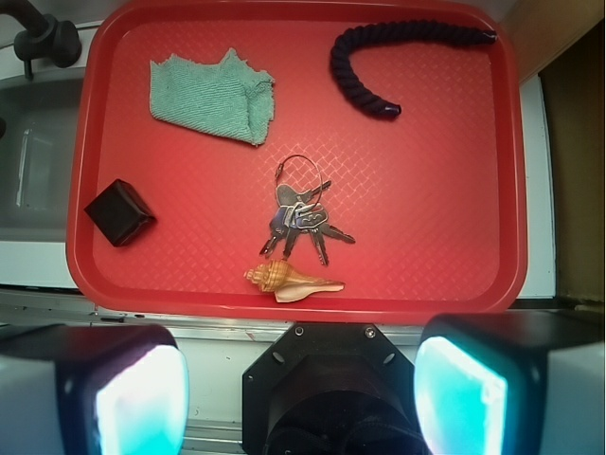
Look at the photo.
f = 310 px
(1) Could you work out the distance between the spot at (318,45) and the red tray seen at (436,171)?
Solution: It comes to 0.169 meters.
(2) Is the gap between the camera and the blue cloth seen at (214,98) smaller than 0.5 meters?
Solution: Yes
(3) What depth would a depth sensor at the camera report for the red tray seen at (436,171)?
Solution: It's 0.293 meters away.
